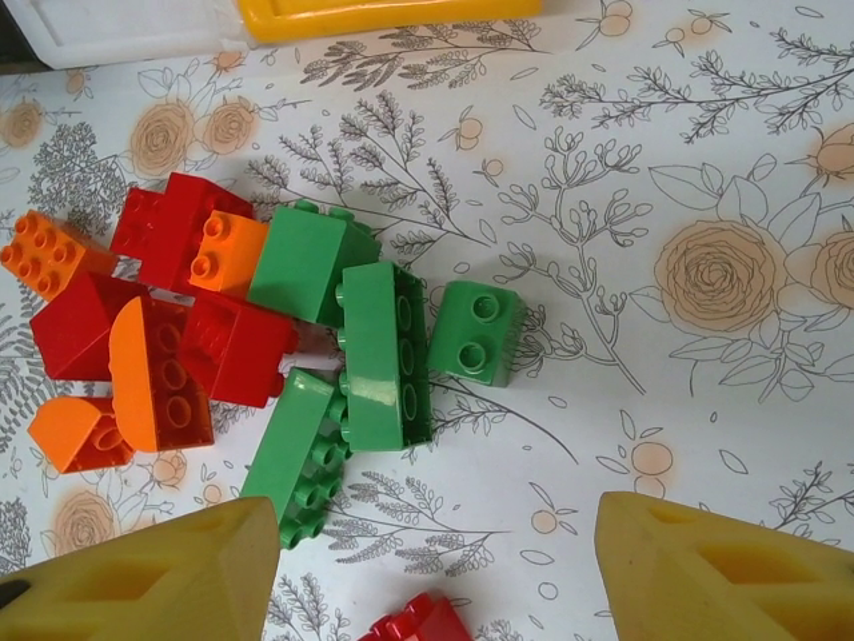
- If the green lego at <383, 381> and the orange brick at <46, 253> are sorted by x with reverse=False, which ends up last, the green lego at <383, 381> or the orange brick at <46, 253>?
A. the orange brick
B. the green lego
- B.
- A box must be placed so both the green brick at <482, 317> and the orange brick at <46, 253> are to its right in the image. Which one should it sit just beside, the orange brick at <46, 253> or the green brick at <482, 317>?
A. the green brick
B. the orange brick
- B.
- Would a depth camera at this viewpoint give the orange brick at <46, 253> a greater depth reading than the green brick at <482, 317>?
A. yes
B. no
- A.
